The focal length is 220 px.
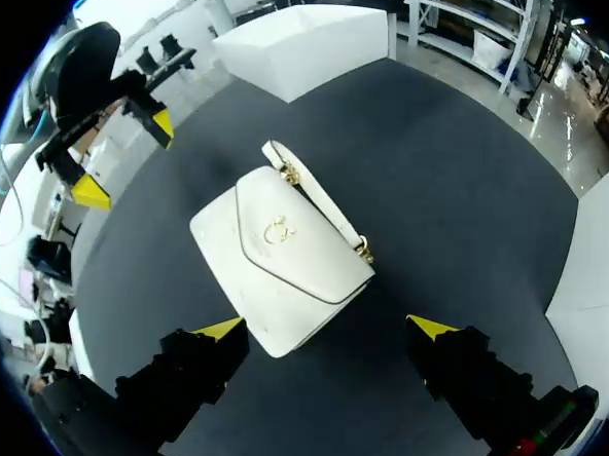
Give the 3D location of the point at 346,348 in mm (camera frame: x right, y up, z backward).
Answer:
(46, -139, -220)

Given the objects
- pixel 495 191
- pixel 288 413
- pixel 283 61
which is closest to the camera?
pixel 288 413

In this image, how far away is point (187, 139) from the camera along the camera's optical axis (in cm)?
44.7

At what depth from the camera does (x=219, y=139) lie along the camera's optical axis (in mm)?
406

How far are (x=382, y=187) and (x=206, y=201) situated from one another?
0.284 metres

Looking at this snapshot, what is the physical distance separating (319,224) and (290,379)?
0.192m

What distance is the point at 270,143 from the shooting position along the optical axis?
0.290 meters

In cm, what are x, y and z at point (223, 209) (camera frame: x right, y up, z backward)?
(-10.0, 2.4, -25.7)

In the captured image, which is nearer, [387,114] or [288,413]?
[288,413]

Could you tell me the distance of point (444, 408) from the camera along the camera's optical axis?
154 mm

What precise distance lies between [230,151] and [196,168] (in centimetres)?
8.2

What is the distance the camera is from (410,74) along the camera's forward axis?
1.201 feet

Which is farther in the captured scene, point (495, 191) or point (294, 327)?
point (495, 191)

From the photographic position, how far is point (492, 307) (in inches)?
7.25

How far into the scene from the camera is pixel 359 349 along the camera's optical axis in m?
0.215

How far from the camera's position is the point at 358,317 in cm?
23.0

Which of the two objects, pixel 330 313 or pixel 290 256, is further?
pixel 290 256

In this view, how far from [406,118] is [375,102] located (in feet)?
0.229

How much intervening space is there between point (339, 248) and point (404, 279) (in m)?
0.093

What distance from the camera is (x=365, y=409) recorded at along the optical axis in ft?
0.604

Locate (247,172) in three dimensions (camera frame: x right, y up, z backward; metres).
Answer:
(-0.096, 0.093, -0.347)

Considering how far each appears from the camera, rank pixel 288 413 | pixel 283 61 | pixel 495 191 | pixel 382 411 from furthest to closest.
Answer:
pixel 283 61
pixel 495 191
pixel 288 413
pixel 382 411

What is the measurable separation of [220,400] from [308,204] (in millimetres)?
305
